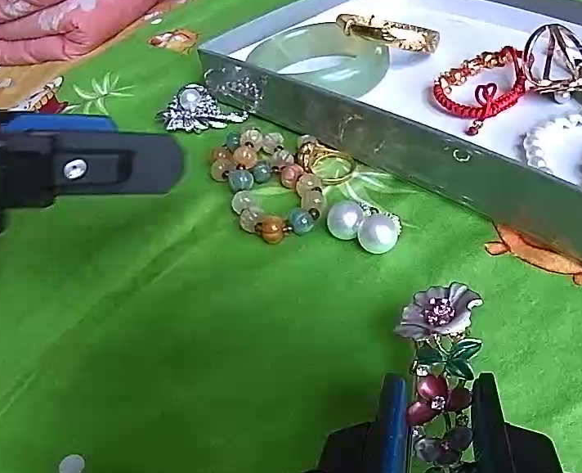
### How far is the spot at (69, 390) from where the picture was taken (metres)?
0.164 metres

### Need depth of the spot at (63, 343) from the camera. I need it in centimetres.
18.1 centimetres

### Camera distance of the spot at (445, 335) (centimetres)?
12.1 centimetres

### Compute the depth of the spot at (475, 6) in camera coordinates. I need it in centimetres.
29.2 centimetres

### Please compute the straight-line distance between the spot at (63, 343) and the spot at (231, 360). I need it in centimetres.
7.6 centimetres

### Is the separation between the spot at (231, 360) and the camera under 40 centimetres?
yes

